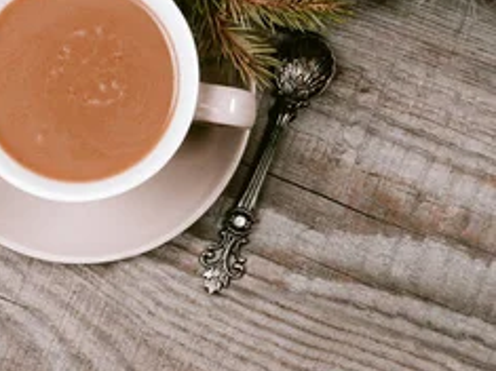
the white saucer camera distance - 30.4 inches
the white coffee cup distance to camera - 28.2 inches
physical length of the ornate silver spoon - 4.9 inches
